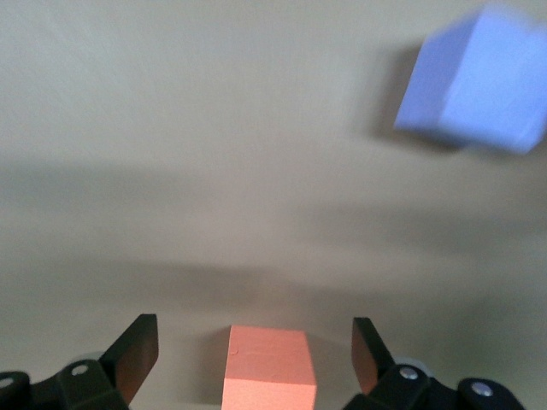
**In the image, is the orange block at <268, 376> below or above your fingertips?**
below

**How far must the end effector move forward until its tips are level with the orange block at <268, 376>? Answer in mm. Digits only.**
39

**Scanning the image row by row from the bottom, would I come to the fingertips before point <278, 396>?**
no

